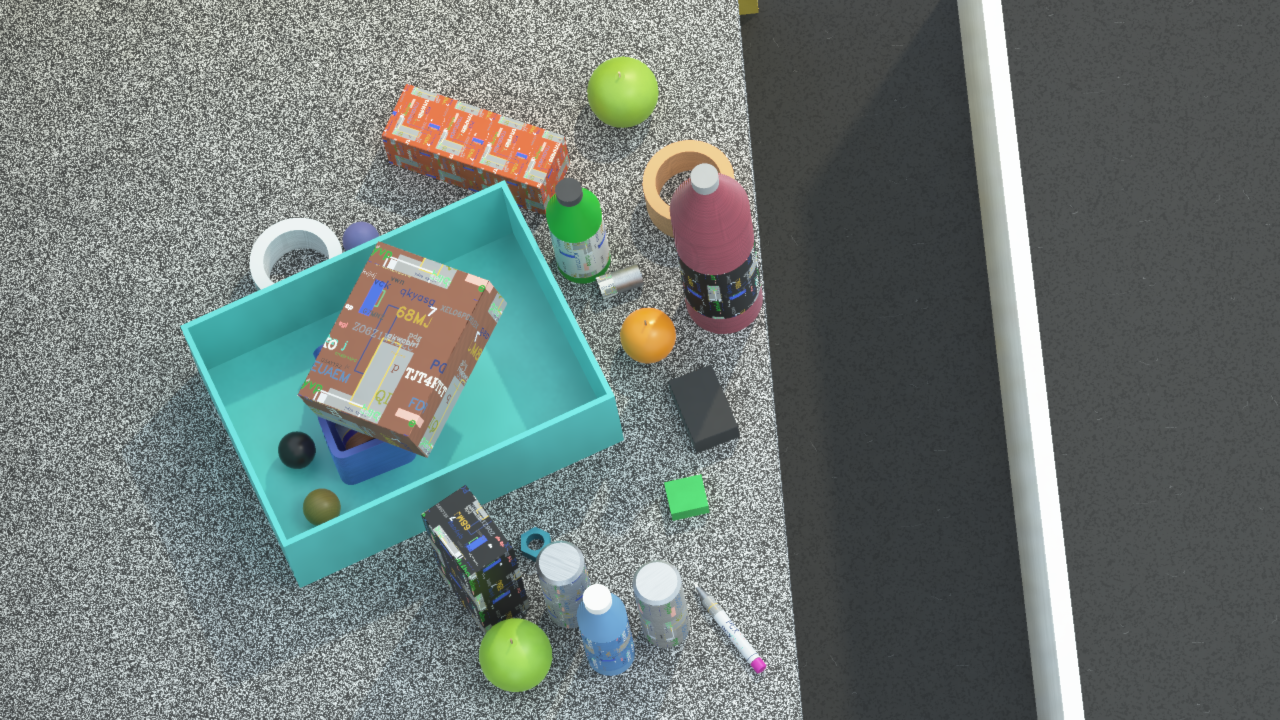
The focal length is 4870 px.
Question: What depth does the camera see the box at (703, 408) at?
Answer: 5.46 meters.

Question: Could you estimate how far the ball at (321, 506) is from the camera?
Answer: 5.43 meters.

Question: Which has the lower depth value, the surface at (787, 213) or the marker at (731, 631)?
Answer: The marker at (731, 631).

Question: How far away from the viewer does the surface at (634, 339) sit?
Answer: 5.48 meters.

